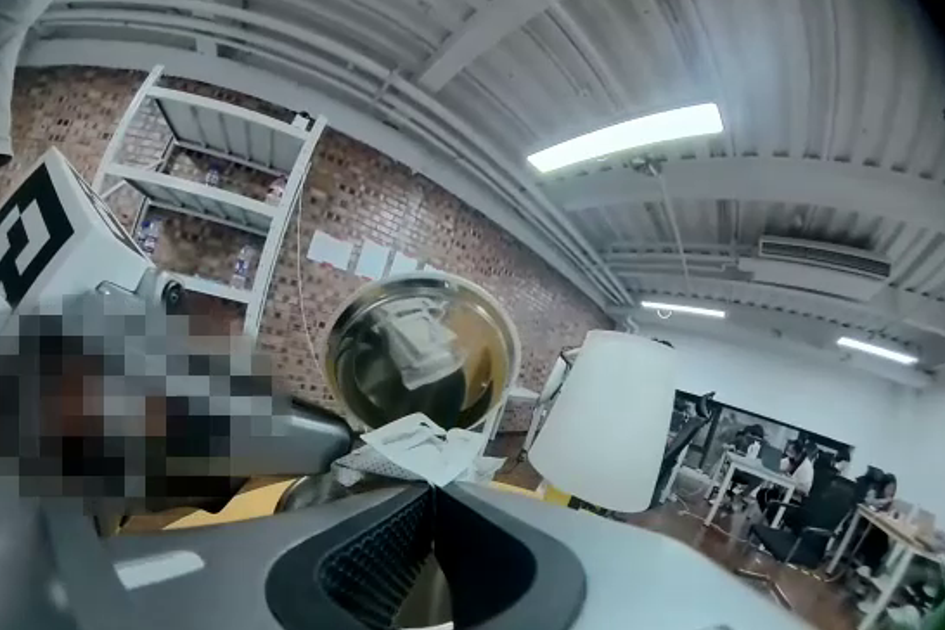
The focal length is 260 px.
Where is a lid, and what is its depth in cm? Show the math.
Position in the image: (417, 343)
Endpoints: (325, 351), (518, 348)
Size in pixels = √((518 − 325)² + (351 − 348)²) = 193 px
Actual size ≈ 12.8 cm
Depth = focal length × actual size / size in pixels = 260 × 12.8 / 193 = 17.2 cm
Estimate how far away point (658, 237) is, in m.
2.509
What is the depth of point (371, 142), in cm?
173.8
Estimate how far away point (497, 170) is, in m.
2.023
